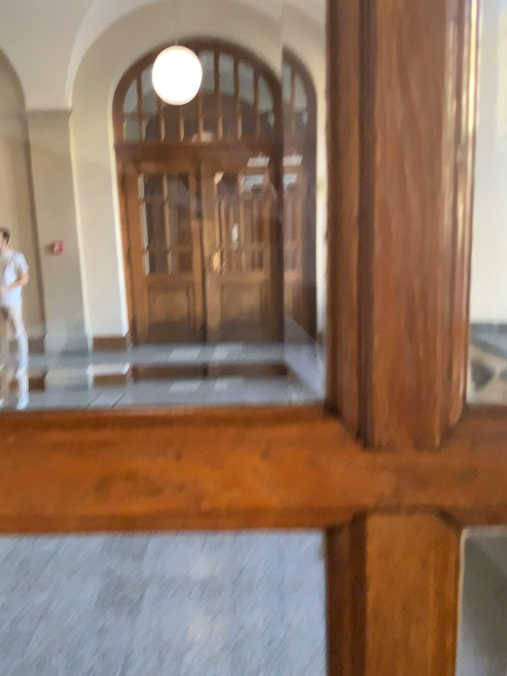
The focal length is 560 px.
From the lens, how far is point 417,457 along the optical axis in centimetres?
27

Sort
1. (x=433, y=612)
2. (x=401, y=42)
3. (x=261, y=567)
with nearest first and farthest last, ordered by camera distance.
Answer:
(x=401, y=42) → (x=433, y=612) → (x=261, y=567)

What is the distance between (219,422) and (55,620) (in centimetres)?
249

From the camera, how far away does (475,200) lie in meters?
0.25

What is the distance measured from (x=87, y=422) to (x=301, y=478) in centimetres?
11

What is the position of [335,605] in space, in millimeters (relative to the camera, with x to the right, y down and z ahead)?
(43, 141, 287)

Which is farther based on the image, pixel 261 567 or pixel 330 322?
pixel 261 567

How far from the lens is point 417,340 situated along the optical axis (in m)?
0.25

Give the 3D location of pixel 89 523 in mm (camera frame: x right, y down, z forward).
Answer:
(-79, 93, 270)

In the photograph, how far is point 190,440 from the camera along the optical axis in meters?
0.28

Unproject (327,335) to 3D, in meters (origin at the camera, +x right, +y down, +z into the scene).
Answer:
(0.04, 0.00, 0.27)

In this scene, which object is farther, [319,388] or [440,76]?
[319,388]

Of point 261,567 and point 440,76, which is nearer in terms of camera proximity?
point 440,76

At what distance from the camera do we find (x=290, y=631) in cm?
217

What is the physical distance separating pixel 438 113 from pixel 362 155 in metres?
0.04

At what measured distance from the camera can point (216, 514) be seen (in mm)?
265

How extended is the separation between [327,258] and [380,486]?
0.11 metres

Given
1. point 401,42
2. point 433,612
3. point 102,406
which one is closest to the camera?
point 401,42

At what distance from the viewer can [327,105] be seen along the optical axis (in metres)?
0.25

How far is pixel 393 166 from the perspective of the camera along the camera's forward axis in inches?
9.5

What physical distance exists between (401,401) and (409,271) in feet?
0.20

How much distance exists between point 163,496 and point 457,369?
152 millimetres

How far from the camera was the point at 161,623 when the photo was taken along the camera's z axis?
225 cm
